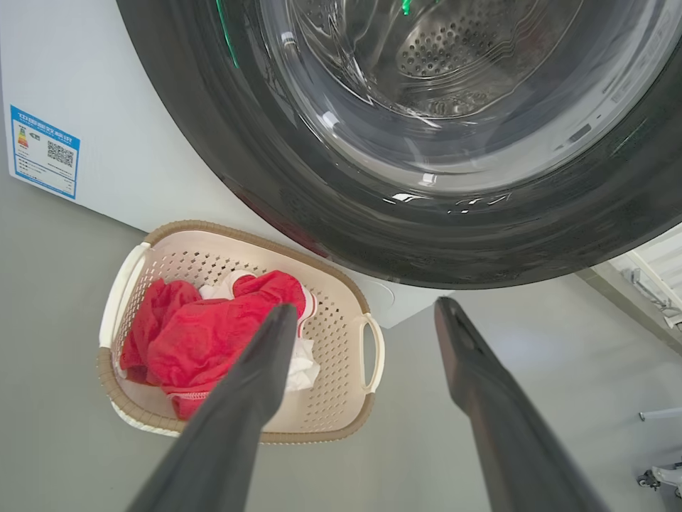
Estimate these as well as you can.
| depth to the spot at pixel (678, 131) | 0.24 m |
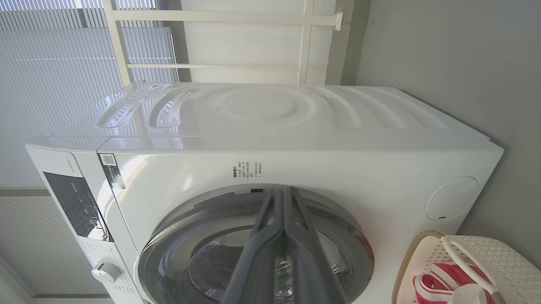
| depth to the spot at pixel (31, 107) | 1.16 m |
